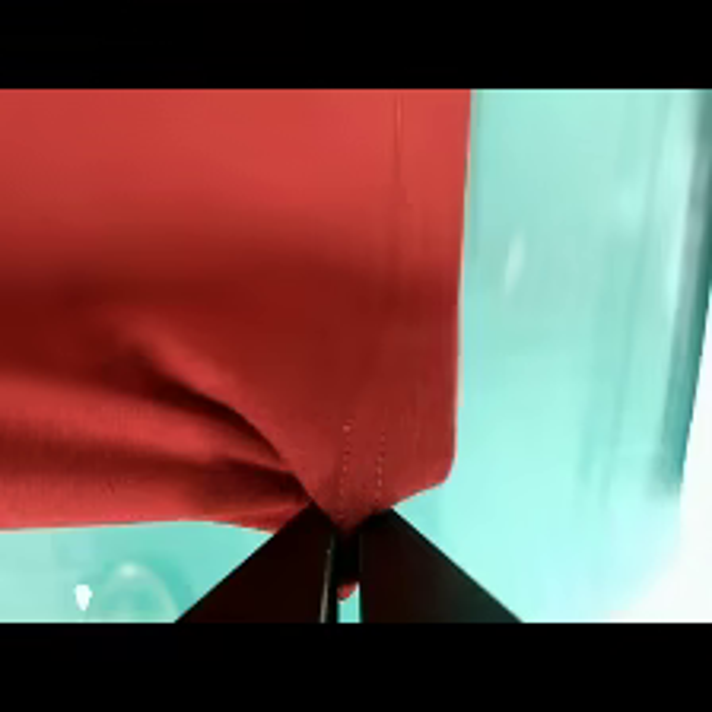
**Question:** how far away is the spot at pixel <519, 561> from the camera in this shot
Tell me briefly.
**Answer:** Approximately 320mm.

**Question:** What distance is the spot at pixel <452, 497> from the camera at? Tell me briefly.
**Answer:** Roughly 303mm from the viewpoint.

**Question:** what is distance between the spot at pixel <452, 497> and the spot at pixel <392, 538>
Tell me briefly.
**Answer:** They're about 174mm apart.

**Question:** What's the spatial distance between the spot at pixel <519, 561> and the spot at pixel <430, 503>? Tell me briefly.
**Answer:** I'd say 52mm.

